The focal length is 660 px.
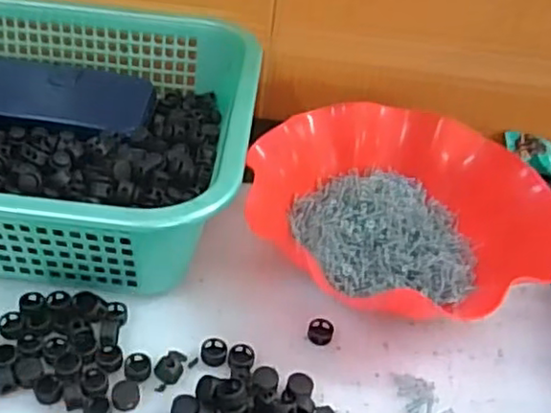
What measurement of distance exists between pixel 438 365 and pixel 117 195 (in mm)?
252

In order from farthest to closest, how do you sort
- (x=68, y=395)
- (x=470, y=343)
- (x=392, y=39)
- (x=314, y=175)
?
(x=392, y=39), (x=314, y=175), (x=470, y=343), (x=68, y=395)

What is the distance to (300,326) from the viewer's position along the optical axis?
0.465 metres

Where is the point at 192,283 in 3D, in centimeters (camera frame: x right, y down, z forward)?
(-6.2, 5.7, 48.8)

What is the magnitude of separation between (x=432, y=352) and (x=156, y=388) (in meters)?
0.192

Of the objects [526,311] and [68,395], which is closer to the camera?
[68,395]

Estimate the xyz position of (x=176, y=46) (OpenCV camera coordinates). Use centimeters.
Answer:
(-9.3, -15.1, 61.8)

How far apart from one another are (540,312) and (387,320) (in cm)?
12.0

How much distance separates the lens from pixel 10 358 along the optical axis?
15.97 inches

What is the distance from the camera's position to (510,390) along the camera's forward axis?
17.66 inches

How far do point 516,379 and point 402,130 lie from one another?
226mm

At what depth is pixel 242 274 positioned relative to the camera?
1.648 feet

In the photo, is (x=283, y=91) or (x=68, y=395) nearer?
(x=68, y=395)

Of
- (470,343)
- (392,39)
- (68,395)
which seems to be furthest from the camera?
(392,39)

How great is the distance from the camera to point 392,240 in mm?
507

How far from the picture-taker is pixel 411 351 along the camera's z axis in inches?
18.16

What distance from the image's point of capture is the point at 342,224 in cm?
51.0

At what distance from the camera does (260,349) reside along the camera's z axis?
445mm

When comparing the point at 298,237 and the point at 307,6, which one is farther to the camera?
the point at 307,6

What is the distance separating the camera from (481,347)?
18.65 inches

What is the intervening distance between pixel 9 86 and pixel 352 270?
34.2 centimetres

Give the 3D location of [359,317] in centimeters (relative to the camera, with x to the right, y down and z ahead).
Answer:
(6.0, 8.0, 47.5)
